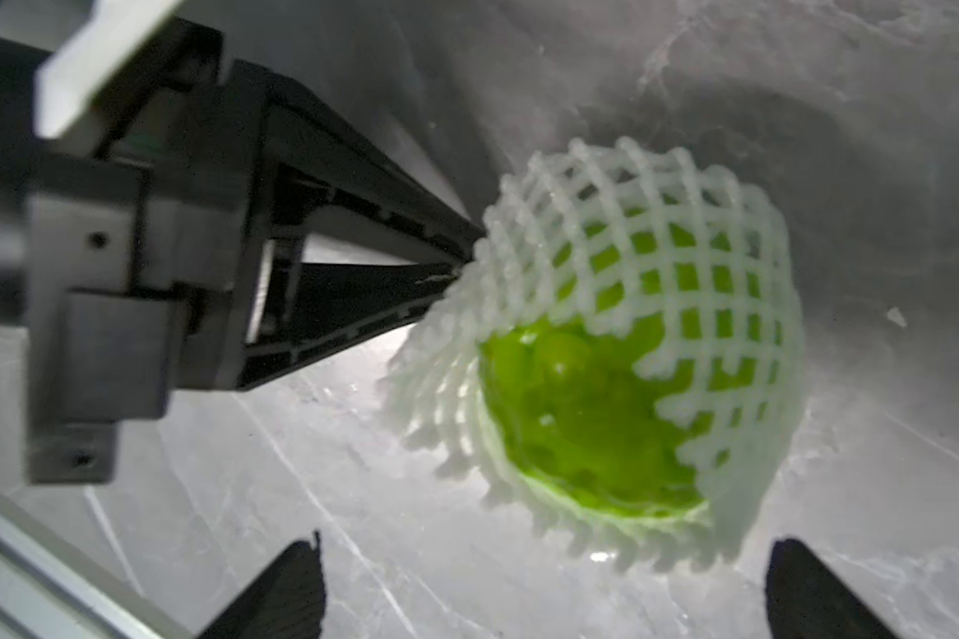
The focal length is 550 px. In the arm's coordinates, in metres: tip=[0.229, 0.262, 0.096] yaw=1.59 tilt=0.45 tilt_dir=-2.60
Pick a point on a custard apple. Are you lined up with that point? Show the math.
Custard apple: at (575, 415)
Where the gripper would land: (595, 400)
Offset right in the picture ≈ 0.004 m
Offset up in the picture ≈ 0.019 m, ignoring height (the point only appears below the landing spot because of the viewpoint)
Picture right, in the arm's axes = (cos(yaw), sin(yaw)) = (cos(1.59), sin(1.59)) = (-0.019, 1.000)
Picture up, in the arm's axes = (-sin(yaw), cos(yaw)) = (-1.000, -0.019)
Move = offset right × picture right + offset up × picture up = 0.004 × (-0.019, 1.000) + 0.019 × (-1.000, -0.019) = (-0.019, 0.004) m
New position = tip + move = (0.229, 0.262) + (-0.019, 0.004) = (0.210, 0.266) m
Distance to move = √((-0.019)² + 0.004²) = 0.019 m
Lined up (within 0.02 m)? 0.019 < 0.02, so yes
